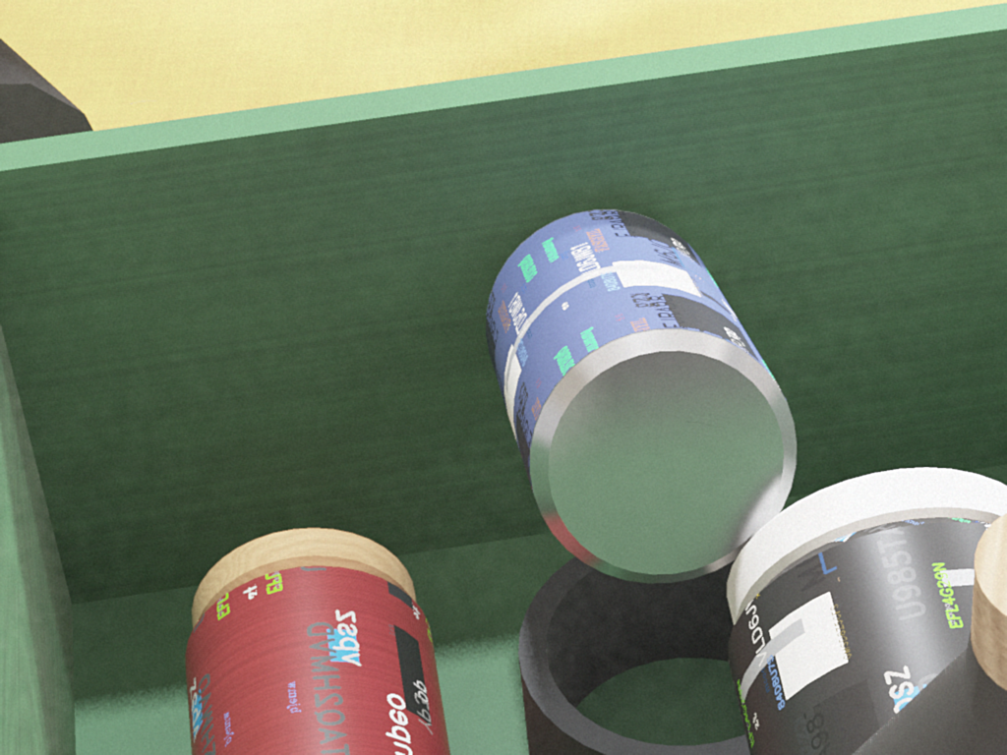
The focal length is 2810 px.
(1) i need the depth for the point at x=589, y=212
Solution: About 781 millimetres.
(2) Distance from camera to the jar seen at x=312, y=653: does it exceed 400 millimetres? Yes or no?
Solution: Yes.
(3) How far into the scene is the can seen at x=636, y=398, counting from the camera?
Solution: About 676 millimetres.
(4) For the point at x=553, y=455 and the point at x=960, y=320, whose distance to the camera is larger?
Solution: The point at x=960, y=320.
